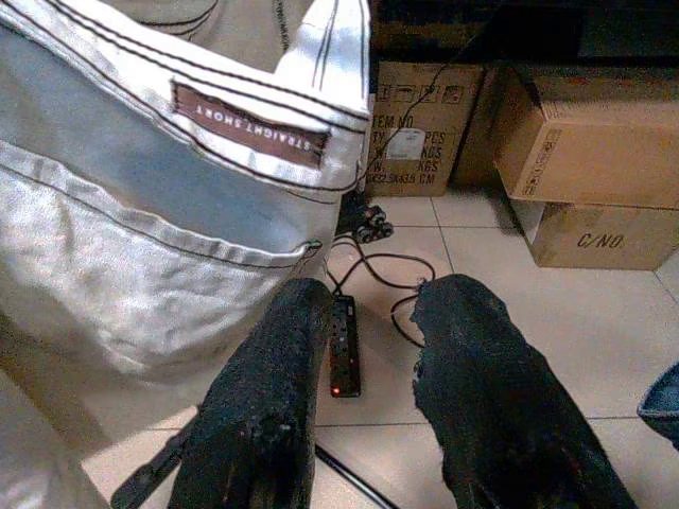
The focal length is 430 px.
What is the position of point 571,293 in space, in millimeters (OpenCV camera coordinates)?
(560, 104, 1016)

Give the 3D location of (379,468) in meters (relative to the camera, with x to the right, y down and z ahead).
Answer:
(0.076, 0.397, 0.773)

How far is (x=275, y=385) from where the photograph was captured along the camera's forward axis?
61mm

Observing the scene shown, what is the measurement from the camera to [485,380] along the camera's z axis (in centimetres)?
6.7

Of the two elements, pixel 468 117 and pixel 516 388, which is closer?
pixel 516 388

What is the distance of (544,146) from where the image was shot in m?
0.857

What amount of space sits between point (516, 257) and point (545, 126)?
0.376 meters

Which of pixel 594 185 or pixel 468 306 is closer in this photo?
pixel 468 306

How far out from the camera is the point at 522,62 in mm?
945

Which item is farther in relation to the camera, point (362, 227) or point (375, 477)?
point (362, 227)

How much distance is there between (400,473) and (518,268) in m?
0.578

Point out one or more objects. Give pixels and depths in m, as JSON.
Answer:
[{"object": "power strip", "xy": [342, 349], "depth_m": 0.899}]

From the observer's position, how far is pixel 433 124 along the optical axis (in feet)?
3.576

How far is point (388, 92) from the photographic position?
102.7cm

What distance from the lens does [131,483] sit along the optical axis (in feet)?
2.372

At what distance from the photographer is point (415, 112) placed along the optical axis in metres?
1.068

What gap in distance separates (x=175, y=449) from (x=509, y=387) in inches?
32.89

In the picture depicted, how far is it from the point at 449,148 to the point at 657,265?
58.2cm
